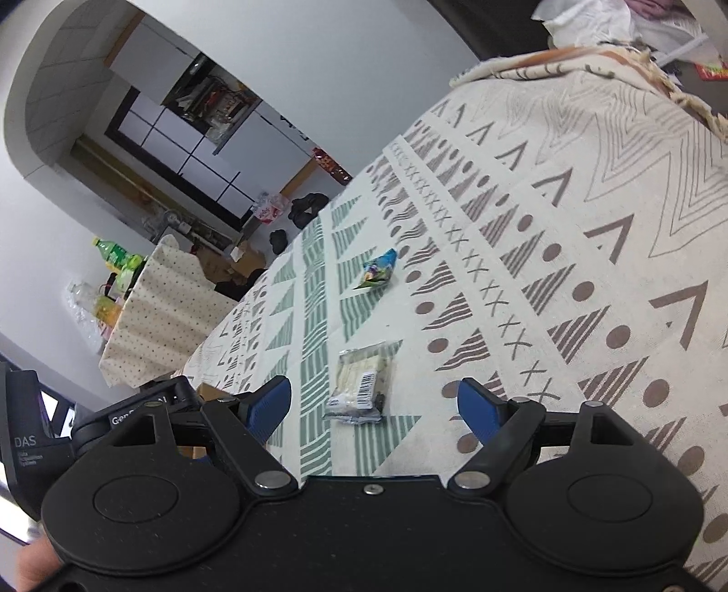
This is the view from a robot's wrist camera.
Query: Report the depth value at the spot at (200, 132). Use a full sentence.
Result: The spot at (200, 132) is at a depth of 8.5 feet.
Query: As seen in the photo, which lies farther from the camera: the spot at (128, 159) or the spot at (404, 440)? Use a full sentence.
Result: Between the spot at (128, 159) and the spot at (404, 440), the more distant from the lens is the spot at (128, 159).
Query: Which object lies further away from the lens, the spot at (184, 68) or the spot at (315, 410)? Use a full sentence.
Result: Seen from the camera, of the spot at (184, 68) and the spot at (315, 410) the further one is the spot at (184, 68).
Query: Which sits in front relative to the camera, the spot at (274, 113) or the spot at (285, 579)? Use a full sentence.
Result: Comparing the spot at (274, 113) with the spot at (285, 579), the nearer to the camera is the spot at (285, 579).
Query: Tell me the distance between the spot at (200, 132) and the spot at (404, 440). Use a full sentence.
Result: From the spot at (200, 132) to the spot at (404, 440) it is 10.9 feet.
